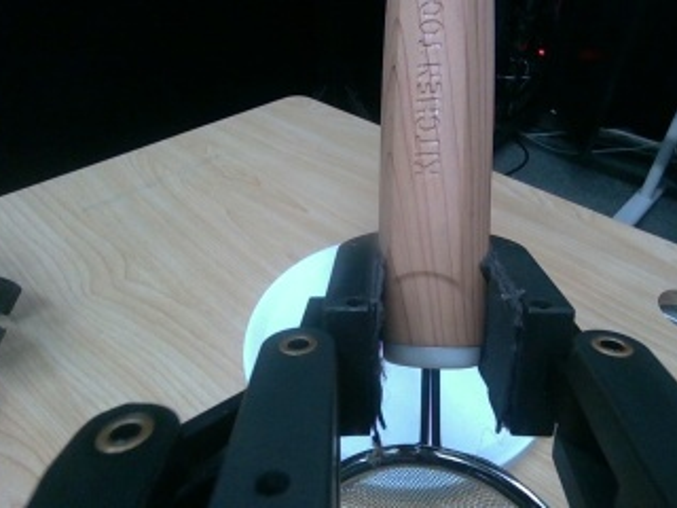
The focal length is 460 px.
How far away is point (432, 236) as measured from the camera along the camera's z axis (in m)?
0.091

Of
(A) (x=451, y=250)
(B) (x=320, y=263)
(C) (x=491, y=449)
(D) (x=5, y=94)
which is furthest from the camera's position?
(D) (x=5, y=94)

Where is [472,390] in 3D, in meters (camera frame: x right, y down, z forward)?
(0.083, 0.084, 0.277)

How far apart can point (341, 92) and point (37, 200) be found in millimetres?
1185

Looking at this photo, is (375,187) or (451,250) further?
(375,187)

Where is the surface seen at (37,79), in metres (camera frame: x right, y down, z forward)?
(-0.603, -0.351, 0.979)

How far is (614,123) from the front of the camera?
1767 millimetres

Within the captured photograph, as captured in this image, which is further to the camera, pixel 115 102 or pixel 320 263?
pixel 115 102

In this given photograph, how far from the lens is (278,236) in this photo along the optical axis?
0.417 m

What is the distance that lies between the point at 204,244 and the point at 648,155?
183.7cm

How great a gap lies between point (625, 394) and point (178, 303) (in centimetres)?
33.8

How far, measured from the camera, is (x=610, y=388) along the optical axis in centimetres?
5.7

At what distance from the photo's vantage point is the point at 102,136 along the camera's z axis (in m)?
1.108

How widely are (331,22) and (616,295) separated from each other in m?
1.294

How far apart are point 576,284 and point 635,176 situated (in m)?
1.523

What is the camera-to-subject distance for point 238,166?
51.5 cm

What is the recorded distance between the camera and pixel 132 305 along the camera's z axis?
35.6cm

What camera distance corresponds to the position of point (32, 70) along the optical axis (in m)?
0.969

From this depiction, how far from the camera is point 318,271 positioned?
0.361m

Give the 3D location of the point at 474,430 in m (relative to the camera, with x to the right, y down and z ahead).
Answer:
(0.078, 0.101, 0.256)

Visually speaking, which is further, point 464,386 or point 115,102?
point 115,102

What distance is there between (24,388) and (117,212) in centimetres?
19.1

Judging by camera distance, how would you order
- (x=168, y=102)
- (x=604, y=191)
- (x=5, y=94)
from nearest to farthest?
(x=5, y=94), (x=168, y=102), (x=604, y=191)
